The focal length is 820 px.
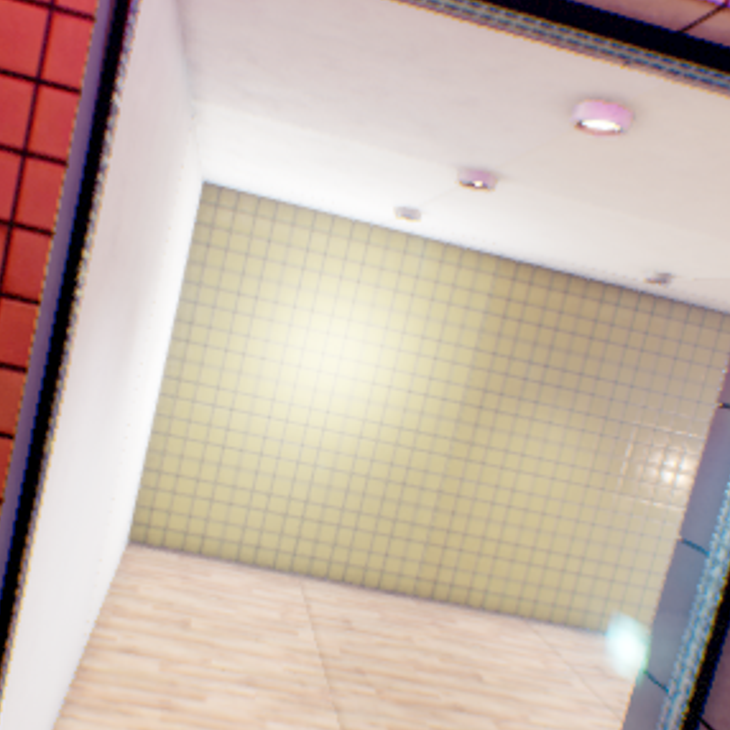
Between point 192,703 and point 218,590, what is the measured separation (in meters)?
2.65

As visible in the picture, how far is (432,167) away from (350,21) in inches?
101

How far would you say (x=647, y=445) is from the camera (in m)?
10.8

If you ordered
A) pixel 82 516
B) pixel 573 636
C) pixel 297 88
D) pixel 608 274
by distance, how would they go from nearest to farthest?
pixel 82 516
pixel 297 88
pixel 608 274
pixel 573 636

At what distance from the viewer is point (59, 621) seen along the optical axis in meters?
4.38

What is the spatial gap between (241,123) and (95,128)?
12.6ft

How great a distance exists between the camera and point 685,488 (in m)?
10.9

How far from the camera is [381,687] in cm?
732

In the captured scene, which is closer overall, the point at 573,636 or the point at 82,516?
the point at 82,516

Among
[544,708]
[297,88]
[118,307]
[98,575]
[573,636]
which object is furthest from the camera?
[573,636]

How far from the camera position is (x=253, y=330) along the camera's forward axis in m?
9.80

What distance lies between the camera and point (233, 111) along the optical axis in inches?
230

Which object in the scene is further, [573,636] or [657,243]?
[573,636]

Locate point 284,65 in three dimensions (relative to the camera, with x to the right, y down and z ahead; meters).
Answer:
(-0.46, -1.61, 4.55)

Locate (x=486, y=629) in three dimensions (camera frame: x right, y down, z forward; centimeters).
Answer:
(142, 322, 978)

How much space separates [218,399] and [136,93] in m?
6.74

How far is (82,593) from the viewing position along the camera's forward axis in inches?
212

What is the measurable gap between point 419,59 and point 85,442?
245 cm

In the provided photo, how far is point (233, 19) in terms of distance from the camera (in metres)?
4.01

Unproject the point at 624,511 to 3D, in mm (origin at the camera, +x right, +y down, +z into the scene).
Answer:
(3321, 1953, 10807)

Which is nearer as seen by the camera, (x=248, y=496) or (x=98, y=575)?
(x=98, y=575)

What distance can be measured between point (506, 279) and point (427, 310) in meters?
1.05

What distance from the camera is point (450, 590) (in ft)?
34.4
